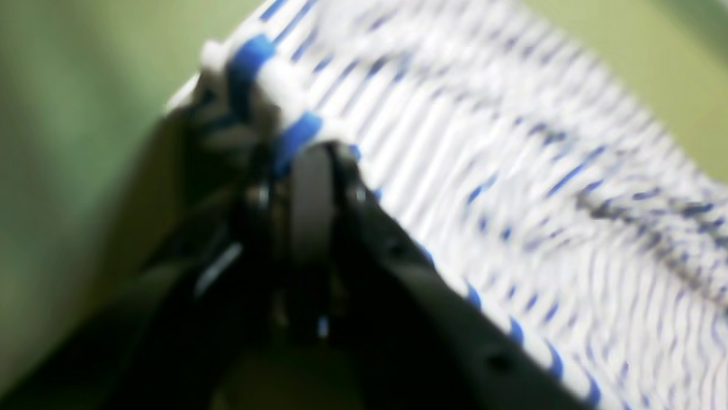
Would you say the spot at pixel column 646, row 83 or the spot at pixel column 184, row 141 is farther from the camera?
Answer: the spot at pixel column 646, row 83
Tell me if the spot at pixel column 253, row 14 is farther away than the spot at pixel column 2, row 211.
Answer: yes
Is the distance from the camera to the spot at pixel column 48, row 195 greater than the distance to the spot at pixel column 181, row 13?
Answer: no
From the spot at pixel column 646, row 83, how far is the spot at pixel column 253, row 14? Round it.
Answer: approx. 38 cm
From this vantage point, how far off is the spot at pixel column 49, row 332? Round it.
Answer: approx. 22 cm
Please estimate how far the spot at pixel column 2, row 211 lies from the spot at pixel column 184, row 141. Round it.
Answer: approx. 10 cm
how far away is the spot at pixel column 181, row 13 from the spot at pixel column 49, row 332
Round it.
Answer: approx. 20 cm
